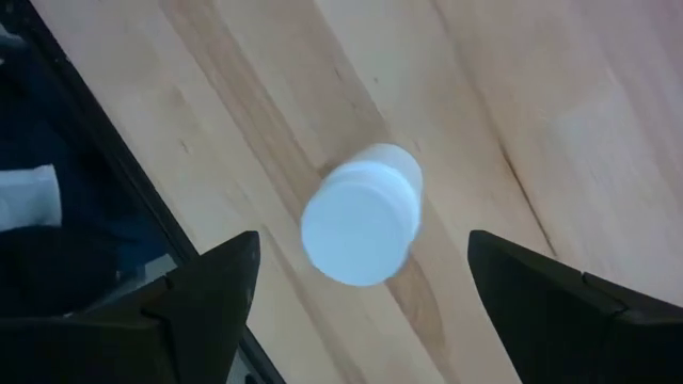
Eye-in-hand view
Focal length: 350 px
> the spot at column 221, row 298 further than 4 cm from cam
yep
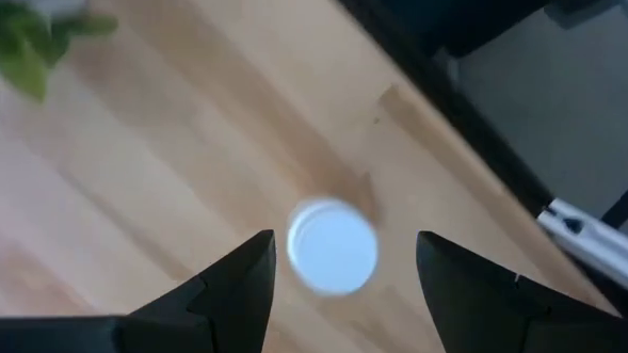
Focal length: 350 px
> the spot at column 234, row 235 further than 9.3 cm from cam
yep
